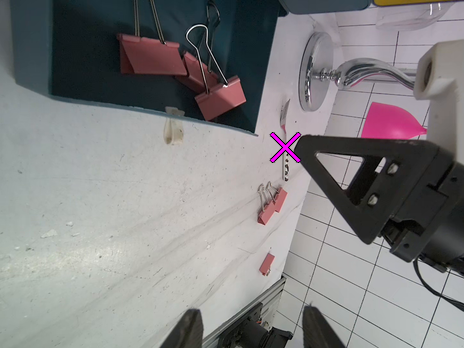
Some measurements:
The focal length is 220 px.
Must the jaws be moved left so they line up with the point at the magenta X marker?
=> no
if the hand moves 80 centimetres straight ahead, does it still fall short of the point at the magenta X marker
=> no
